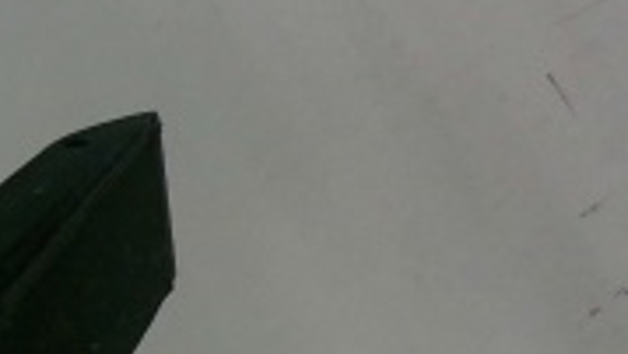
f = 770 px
Q: the depth at the spot at pixel column 513, row 82?
A: 24 cm
B: 52 cm
C: 12 cm
D: 109 cm
A: A
Q: How far does the camera sit from the spot at pixel column 184, row 271?
A: 50 cm
B: 26 cm
A: B
Q: Judging from the image, how far is the spot at pixel column 282, row 148 from the spot at pixel column 608, row 180?
A: 24 cm
B: 16 cm
C: 11 cm
D: 37 cm
A: C
Q: Depth reading at the spot at pixel column 296, row 155?
A: 26 cm
B: 52 cm
A: A
Q: How far would I have to move to get from the spot at pixel column 184, row 271 to the spot at pixel column 233, row 145 in a straight line?
A: 4 cm
B: 3 cm
A: A
Q: What's the range from the camera to the spot at pixel column 608, row 180?
A: 105 cm
B: 24 cm
C: 50 cm
A: B
